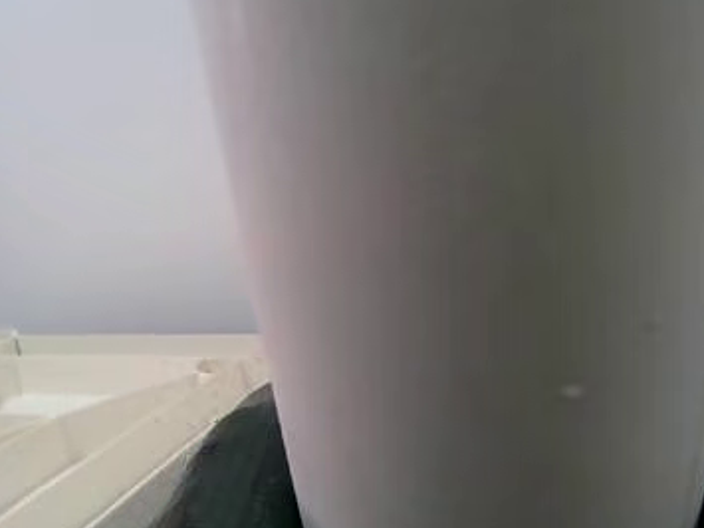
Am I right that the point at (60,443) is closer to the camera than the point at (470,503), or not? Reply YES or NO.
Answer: NO.
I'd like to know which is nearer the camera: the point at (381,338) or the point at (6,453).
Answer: The point at (381,338), it seems.
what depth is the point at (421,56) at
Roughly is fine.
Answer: Estimated at 5 cm.
